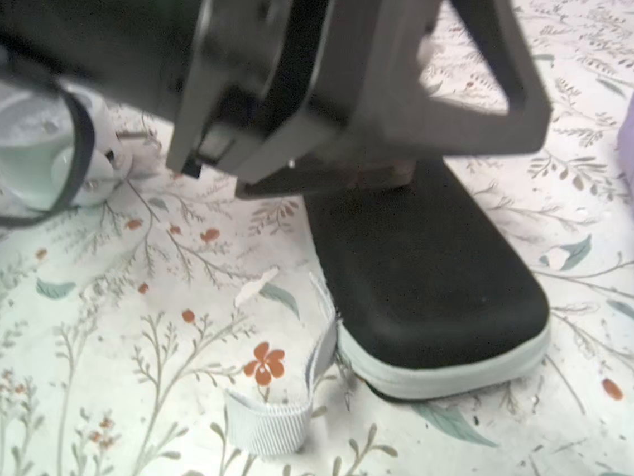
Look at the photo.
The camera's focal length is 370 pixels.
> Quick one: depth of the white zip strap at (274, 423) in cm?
13.1 cm
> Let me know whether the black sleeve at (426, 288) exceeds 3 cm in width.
yes
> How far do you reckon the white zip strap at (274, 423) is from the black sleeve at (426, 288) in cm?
7.1 cm
